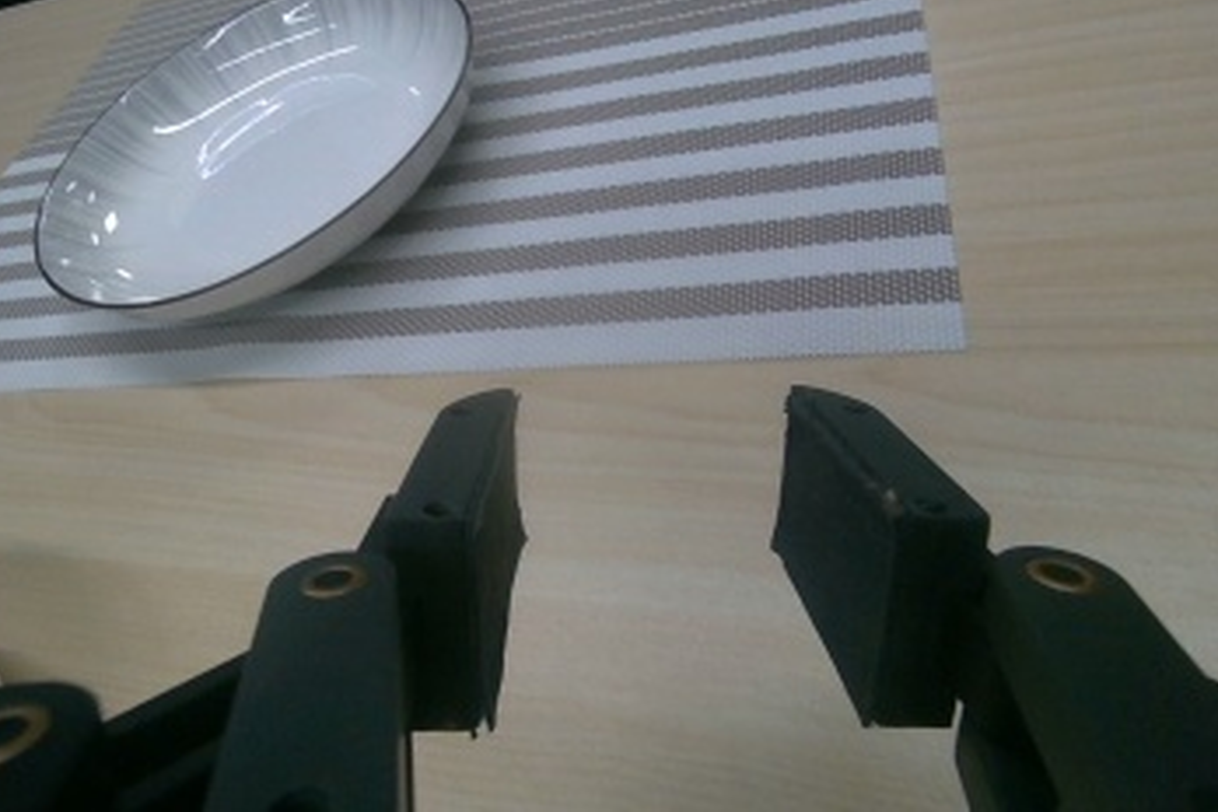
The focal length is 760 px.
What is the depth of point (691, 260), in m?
0.23
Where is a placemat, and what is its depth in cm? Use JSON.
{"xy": [677, 208], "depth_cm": 24.0}
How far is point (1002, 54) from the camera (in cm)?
23.4
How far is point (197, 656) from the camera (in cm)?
20.4
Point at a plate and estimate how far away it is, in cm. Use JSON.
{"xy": [257, 155], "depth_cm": 33.2}
